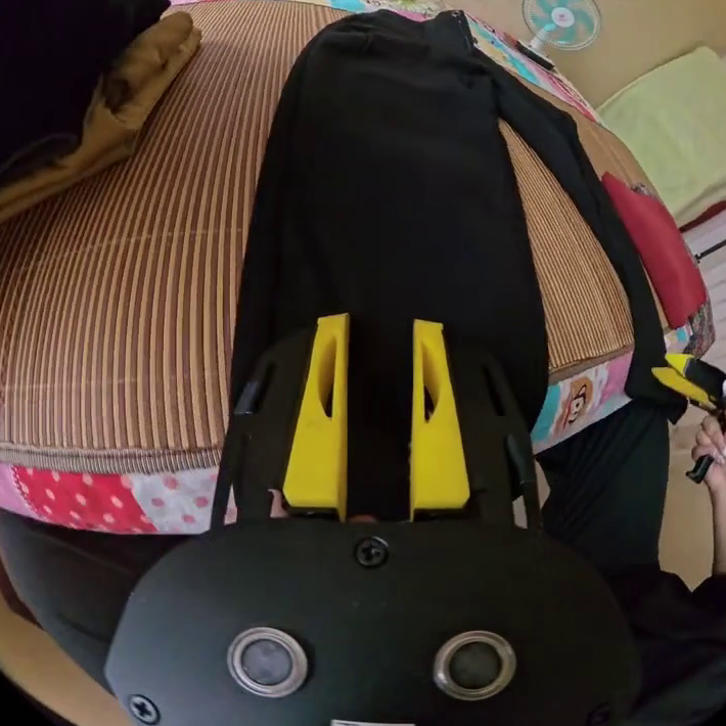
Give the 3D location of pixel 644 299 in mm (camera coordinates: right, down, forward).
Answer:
(444, -88, 310)

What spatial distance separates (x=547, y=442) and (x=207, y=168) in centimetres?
43.2

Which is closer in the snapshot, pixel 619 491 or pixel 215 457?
pixel 215 457

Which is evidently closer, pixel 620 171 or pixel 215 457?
pixel 215 457

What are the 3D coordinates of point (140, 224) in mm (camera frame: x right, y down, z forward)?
(-172, -98, 167)

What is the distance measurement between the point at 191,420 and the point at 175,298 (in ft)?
0.26

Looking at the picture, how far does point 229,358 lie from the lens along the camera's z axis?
6.62 inches

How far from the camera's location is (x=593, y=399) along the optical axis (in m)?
0.29

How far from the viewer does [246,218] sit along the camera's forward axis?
19.1 centimetres

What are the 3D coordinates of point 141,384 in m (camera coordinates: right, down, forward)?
(-0.135, 0.017, 0.149)

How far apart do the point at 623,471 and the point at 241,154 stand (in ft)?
2.11

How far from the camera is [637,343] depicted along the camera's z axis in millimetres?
305

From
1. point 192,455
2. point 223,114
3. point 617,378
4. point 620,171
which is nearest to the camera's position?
point 192,455

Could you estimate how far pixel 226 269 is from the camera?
18.0 centimetres

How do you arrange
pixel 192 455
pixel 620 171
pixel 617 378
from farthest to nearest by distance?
1. pixel 620 171
2. pixel 617 378
3. pixel 192 455

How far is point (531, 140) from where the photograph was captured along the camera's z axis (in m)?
0.33

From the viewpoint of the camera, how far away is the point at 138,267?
161 millimetres

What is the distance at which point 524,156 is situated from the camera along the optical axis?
1.087 ft

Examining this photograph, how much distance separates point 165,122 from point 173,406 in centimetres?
28.1

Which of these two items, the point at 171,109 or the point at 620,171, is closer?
the point at 171,109

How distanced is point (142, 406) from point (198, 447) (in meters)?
0.04

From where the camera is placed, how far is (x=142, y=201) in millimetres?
171

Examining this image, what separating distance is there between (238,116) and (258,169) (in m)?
0.09
